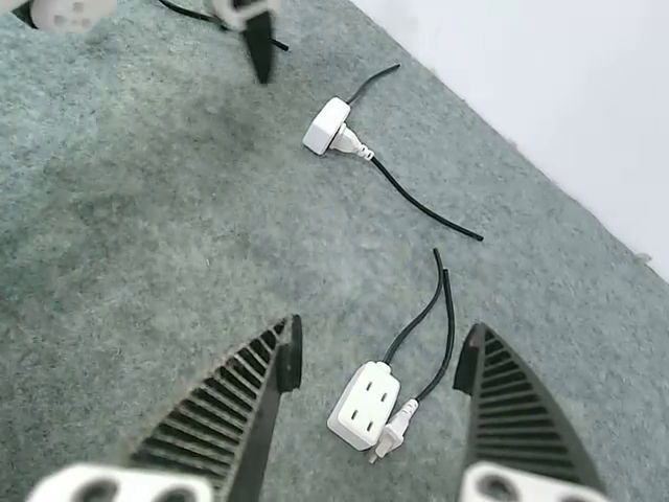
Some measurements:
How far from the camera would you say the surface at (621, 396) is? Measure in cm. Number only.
40.8
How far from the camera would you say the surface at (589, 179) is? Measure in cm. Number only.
51.0
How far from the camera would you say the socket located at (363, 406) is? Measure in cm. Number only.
29.2
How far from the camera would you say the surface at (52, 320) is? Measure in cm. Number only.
26.7
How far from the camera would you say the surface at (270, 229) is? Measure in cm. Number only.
35.2
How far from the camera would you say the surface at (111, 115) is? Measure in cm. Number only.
34.8
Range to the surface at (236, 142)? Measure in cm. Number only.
38.1
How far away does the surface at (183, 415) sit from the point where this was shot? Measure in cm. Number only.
8.9
